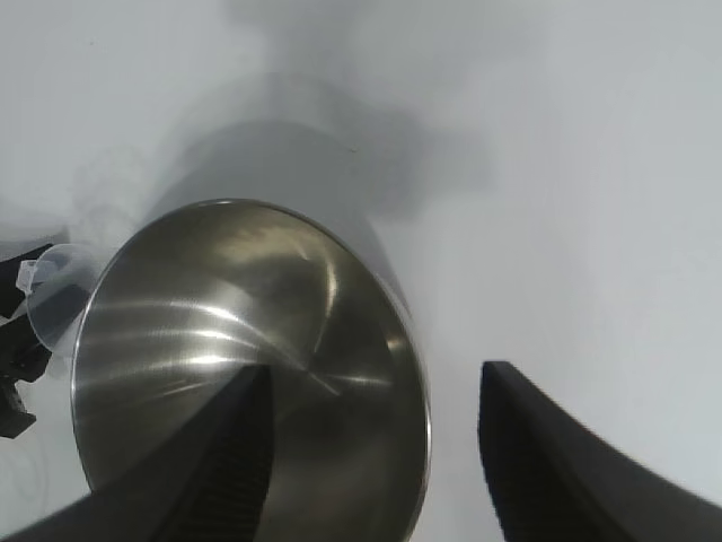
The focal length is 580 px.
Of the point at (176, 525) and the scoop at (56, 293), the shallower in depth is the point at (176, 525).
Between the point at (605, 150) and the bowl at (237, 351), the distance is 247 millimeters.
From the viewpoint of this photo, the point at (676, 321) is 305 millimeters away.
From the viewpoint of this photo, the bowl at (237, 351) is 365 millimeters away.
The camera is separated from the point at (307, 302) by 356 millimeters.
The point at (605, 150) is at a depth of 319 millimeters.
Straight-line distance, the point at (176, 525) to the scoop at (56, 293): 401 millimeters.
